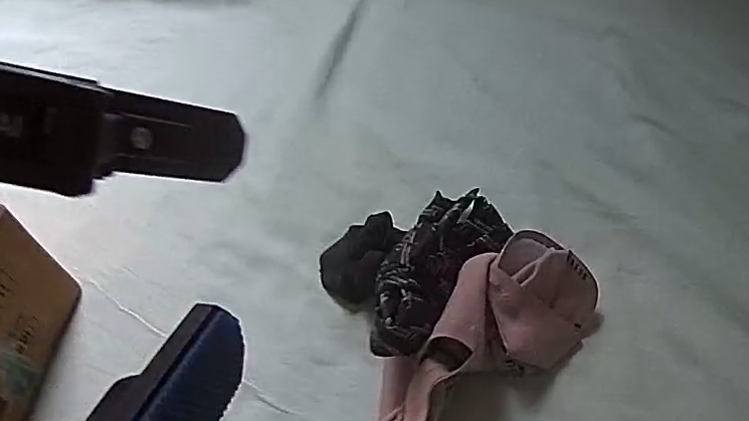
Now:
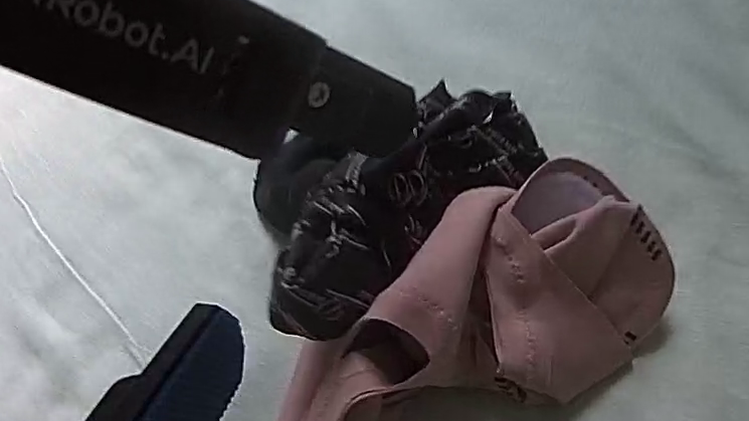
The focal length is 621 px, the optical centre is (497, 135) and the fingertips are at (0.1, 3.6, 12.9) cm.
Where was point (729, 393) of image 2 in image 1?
[641, 349]
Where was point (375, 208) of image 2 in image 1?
[423, 277]
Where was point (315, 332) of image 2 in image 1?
[403, 351]
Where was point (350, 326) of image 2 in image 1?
[423, 343]
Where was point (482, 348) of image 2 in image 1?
[495, 344]
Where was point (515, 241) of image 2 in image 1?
[503, 282]
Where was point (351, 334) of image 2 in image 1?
[424, 348]
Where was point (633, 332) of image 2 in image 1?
[579, 323]
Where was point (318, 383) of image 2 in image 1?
[408, 379]
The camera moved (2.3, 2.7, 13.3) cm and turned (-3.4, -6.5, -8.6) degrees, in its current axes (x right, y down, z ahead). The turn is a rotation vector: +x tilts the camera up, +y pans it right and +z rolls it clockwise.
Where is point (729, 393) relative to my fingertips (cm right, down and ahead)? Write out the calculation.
Same point in image 1: (641, 349)
Lens distortion: too large to triangulate
Depth by eye ≈ 17.1 cm
Right of the camera ≈ 7.2 cm
Down from the camera ≈ 8.0 cm
From the fingertips = (right, down, depth) − fingertips = (7.2, 8.0, 17.1) − (0.1, 3.6, 12.9) = (7.1, 4.4, 4.2) cm
Is that point where the fingertips would close? no
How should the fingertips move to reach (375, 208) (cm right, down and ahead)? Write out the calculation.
Same point in image 1: (423, 277)
Lens distortion: small
Corrected for the turn = (423, 277) rotated by (3.4, 6.5, 8.6) degrees = (477, 231)
Shift in x = 477 − 375 = 102 px
Pixels from centre = 477 − 497 = -20 px
Depth = (focal length × move right − pixels from centre × move ahead) / shift = (621 × 2.3 − (-20) × 13.3) / 102 = (1428.3 − (-266)) / 102 = 1694.3 / 102 = 16.6 cm
Right of the camera = (x − centre x) × depth / focal length = (375 − 497) × 16.6 / 621 = -3.3 cm
Down from the camera = (y − centre y) × depth / focal length = (208 − 135) × 16.6 / 621 = 2.0 cm
From the fingertips = (right, down, depth) − fingertips = (-3.3, 2.0, 16.6) − (0.1, 3.6, 12.9) = (-3.4, -1.6, 3.7) cm
Is that point where the fingertips would close? no
